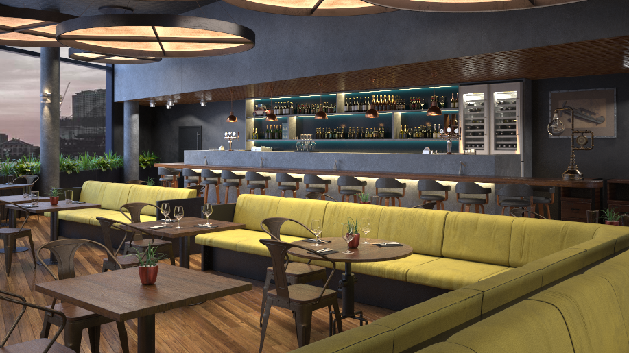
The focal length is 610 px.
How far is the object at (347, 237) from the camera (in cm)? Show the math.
Opposite edges: (347, 225), (347, 253)
Physical size: about 21.8 cm
Apparent size = 253 - 225 = 28 px
Depth = focal length * physical size / apparent size = 610 * 21.8 / 28 = 474.9 cm
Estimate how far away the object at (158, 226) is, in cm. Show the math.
Opposite edges: (148, 227), (172, 225)
Physical size: about 22.9 cm
Apparent size = sqrt((172 - 148)^2 + (227 - 225)^2) = 24 px
Depth = focal length * physical size / apparent size = 610 * 22.9 / 24 = 582.0 cm
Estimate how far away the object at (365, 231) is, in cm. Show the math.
Opposite edges: (365, 217), (365, 243)
Physical size: about 21.4 cm
Apparent size = 243 - 217 = 26 px
Depth = focal length * physical size / apparent size = 610 * 21.4 / 26 = 502.1 cm
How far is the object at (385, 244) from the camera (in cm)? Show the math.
Opposite edges: (372, 244), (402, 243)
Physical size: about 24.1 cm
Apparent size = sqrt((402 - 372)^2 + (244 - 243)^2) = 30 px
Depth = focal length * physical size / apparent size = 610 * 24.1 / 30 = 490.0 cm
